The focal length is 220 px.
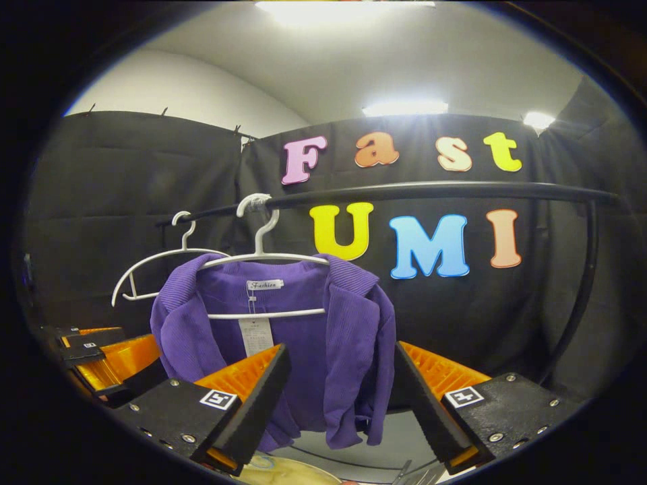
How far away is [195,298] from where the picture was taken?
0.778 ft

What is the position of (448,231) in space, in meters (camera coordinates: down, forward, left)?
(-0.059, 0.835, -0.543)

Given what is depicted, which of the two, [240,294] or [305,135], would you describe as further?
[305,135]

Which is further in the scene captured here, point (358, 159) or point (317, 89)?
point (317, 89)

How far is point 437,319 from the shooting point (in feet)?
2.655

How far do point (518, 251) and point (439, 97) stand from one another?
8.864 feet

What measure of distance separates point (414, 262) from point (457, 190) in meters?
0.788

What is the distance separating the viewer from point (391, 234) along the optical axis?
0.964 m

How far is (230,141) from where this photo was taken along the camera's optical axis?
1.305m

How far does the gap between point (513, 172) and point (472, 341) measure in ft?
3.113

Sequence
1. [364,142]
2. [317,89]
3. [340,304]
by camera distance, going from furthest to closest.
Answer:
[317,89] → [364,142] → [340,304]

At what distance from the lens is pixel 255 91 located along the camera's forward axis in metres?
2.102

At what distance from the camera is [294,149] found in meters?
1.221

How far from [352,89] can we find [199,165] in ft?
7.337

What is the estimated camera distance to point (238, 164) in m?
1.353

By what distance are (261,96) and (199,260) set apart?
10.012 feet

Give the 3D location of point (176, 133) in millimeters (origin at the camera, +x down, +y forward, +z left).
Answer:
(-753, 931, 910)

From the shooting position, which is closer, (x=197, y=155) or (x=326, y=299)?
(x=326, y=299)

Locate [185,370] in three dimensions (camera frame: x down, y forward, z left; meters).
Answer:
(0.163, 0.170, 0.164)

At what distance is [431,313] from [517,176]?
34.65 inches

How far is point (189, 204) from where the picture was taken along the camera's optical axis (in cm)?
109.3

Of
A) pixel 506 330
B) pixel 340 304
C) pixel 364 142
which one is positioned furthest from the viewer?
pixel 364 142

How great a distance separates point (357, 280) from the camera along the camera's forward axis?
10.65 inches
